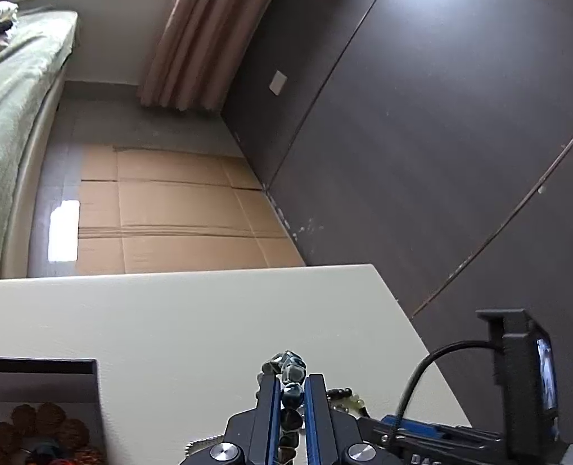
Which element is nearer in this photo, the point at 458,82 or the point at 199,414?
the point at 199,414

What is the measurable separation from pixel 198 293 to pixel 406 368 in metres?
0.22

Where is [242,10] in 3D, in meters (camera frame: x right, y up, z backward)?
(-0.189, 0.995, -1.297)

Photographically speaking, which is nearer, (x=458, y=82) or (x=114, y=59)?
(x=458, y=82)

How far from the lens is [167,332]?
245 millimetres

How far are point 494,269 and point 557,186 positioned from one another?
0.22 meters

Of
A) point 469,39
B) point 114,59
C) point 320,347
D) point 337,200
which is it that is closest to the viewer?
point 320,347

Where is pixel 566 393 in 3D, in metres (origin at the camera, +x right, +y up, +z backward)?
(0.529, -0.271, -0.435)

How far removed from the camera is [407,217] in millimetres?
800

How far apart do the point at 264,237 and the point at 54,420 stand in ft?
3.25

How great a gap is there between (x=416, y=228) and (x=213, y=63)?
1.22 meters

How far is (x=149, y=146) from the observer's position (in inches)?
49.91

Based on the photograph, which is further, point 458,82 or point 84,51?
point 84,51

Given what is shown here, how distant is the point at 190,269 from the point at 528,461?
0.87m

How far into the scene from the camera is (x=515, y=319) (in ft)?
0.49

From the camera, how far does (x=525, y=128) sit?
55.6 centimetres

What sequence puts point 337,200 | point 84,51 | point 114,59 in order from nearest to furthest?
1. point 337,200
2. point 84,51
3. point 114,59

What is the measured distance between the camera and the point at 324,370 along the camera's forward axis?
0.28 metres

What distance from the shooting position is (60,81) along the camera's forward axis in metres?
0.96

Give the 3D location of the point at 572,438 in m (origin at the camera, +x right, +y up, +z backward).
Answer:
(0.556, -0.358, -0.401)

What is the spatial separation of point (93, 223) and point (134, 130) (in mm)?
602

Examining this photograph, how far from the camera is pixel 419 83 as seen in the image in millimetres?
774

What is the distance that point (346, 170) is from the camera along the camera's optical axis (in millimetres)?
981
